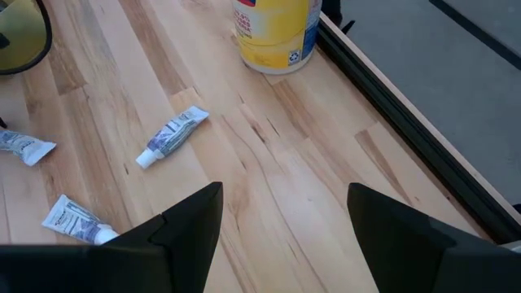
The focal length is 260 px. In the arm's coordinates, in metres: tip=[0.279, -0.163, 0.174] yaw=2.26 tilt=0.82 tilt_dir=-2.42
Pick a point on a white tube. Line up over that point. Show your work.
White tube: pixel (31, 149)
Spot straight below the gripper: (276, 243)
Gap right in the image: about -0.298 m
Gap up in the image: about 0.107 m
Image right, in the arm's axes = (cos(yaw), sin(yaw)) = (cos(2.26), sin(2.26)) = (-0.636, 0.772)
Image up, in the arm's axes = (-sin(yaw), cos(yaw)) = (-0.772, -0.636)
Move = gap right * image right + gap up * image up = -0.298 * (-0.636, 0.772) + 0.107 * (-0.772, -0.636) = (0.107, -0.298) m
Goal = tip + move = (0.279, -0.163) + (0.107, -0.298) = (0.386, -0.461) m
Distance to move = sqrt(0.107^2 + (-0.298)^2) = 0.317 m
Lined up before the move (within 0.02 m)? 0.317 >= 0.02, so no
